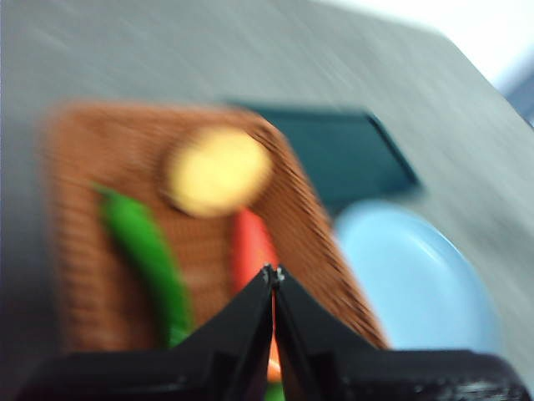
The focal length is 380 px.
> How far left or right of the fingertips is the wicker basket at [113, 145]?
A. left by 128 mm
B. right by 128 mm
A. left by 128 mm
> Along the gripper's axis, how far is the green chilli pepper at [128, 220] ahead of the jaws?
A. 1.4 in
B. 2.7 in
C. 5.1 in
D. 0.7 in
C. 5.1 in
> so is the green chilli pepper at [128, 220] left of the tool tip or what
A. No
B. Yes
B. Yes
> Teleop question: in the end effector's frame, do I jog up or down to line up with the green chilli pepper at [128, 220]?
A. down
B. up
A. down
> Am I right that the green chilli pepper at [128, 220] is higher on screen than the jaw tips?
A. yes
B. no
A. yes
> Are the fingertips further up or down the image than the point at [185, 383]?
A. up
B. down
A. up
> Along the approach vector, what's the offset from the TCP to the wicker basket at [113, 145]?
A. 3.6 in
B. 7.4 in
B. 7.4 in
